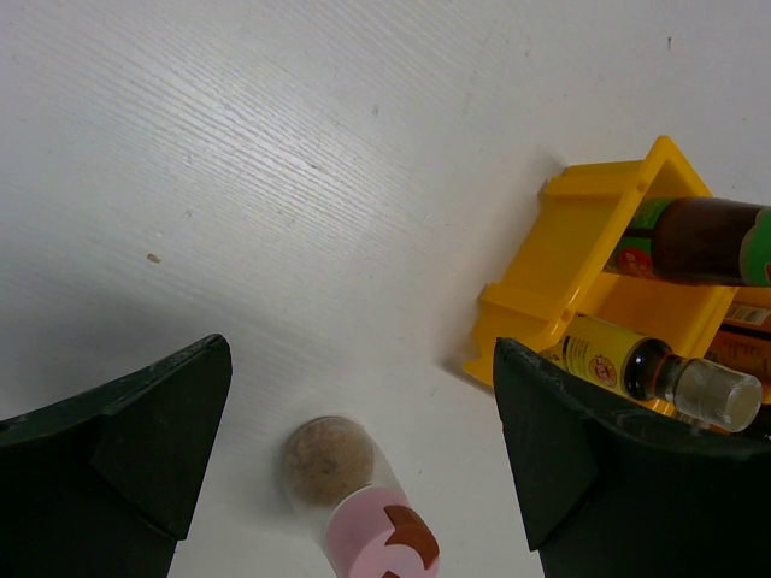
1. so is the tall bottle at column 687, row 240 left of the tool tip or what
No
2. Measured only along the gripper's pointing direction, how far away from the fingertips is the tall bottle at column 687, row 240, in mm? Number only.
104
